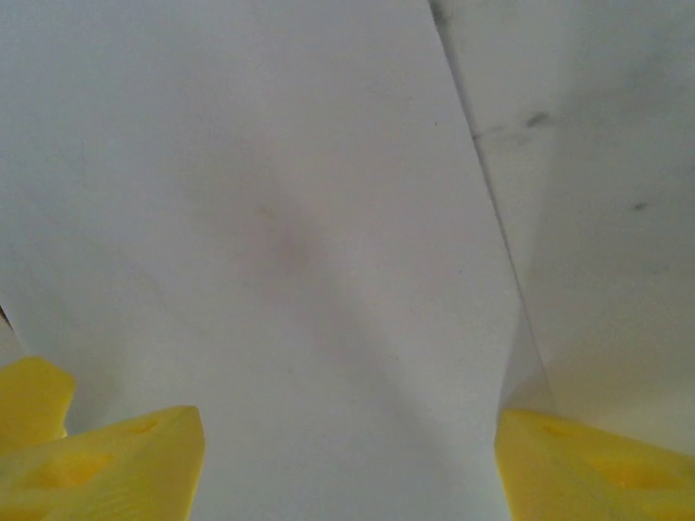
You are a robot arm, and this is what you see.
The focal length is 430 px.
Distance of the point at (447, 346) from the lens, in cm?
Approximately 9.1 centimetres.

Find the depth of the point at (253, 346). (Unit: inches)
It's about 5.0 inches away.

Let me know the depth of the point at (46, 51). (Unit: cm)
Approximately 12.2 centimetres.

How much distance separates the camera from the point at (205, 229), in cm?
I'd estimate 11.7 centimetres.

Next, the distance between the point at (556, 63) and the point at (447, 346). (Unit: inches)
roughly 2.2 inches

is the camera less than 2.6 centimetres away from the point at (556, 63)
No.

